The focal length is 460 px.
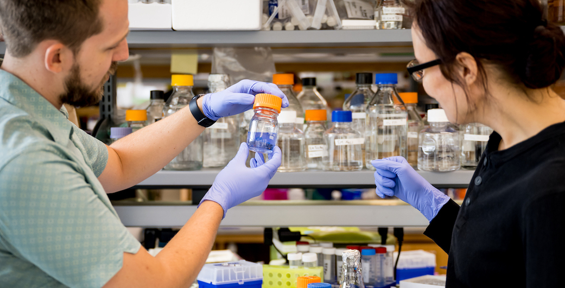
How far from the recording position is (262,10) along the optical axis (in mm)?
1763

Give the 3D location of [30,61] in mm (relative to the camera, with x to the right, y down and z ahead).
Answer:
(-490, -161, 899)

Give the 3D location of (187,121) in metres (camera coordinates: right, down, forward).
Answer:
(-0.30, -0.07, 1.48)

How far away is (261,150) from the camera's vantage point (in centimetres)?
142

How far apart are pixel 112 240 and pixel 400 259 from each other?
1430 mm

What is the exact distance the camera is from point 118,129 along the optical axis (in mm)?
1734

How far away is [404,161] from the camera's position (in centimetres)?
147

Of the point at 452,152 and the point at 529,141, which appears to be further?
the point at 452,152

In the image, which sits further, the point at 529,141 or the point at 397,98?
the point at 397,98

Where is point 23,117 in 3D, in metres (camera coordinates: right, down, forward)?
(-0.47, -0.05, 0.84)

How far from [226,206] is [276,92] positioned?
0.44 metres

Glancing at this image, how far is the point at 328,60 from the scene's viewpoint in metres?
2.79

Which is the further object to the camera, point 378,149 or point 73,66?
point 378,149

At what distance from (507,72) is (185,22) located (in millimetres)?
1090

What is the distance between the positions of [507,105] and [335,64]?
6.54 ft

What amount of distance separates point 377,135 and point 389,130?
2.2 inches

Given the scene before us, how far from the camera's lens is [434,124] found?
1791 mm

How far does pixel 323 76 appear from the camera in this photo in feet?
12.9

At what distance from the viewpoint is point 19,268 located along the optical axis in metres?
0.85

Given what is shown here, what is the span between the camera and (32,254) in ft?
2.58

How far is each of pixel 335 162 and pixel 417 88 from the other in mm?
791
